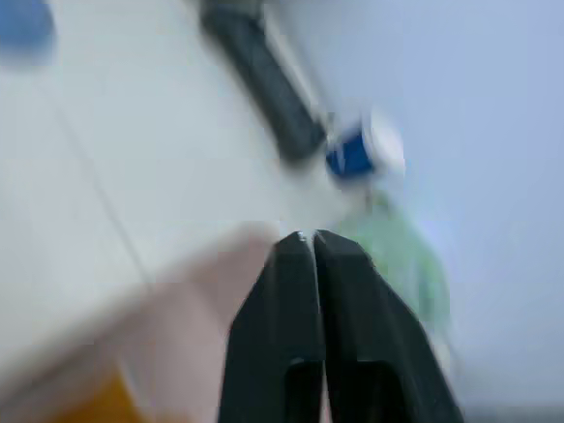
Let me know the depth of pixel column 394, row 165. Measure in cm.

The depth is 48.2 centimetres.

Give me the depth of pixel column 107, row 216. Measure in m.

0.266 metres or so.

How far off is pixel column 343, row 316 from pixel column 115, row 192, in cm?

approx 25.2 centimetres

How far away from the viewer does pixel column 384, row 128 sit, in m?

Roughly 0.497 metres.

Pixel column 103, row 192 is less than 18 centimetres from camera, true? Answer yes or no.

No.

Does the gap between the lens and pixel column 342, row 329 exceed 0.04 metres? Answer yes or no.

Yes.

